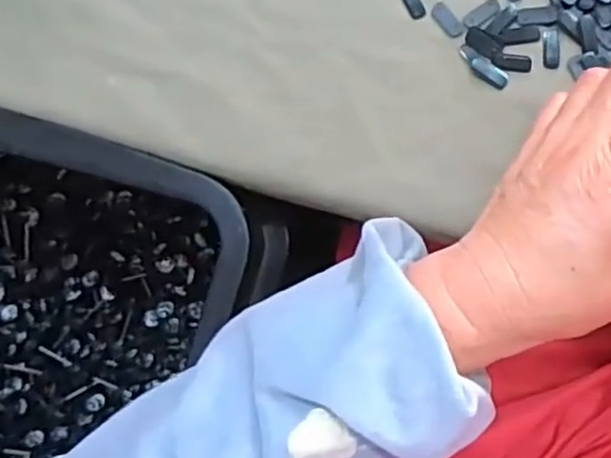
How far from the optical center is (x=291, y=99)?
351mm

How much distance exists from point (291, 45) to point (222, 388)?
0.550 feet

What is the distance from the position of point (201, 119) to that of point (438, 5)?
0.13 metres

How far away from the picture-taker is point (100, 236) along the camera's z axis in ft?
2.30

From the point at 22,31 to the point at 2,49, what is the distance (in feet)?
0.04

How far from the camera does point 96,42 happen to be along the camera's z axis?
0.39 m

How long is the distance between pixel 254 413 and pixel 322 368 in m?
0.03

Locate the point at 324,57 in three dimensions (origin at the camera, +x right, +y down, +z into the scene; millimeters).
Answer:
(11, -87, 346)

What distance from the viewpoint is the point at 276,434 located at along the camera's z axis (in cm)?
27.2

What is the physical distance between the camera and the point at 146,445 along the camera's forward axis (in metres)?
0.29

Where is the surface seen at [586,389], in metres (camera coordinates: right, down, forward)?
(0.181, 0.105, 0.423)

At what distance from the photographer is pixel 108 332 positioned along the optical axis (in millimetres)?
779

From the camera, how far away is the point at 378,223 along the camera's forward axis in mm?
292

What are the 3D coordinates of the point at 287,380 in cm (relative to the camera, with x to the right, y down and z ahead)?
(-0.4, 5.6, 27.1)

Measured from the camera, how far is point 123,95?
380 mm

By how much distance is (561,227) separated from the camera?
0.24 metres
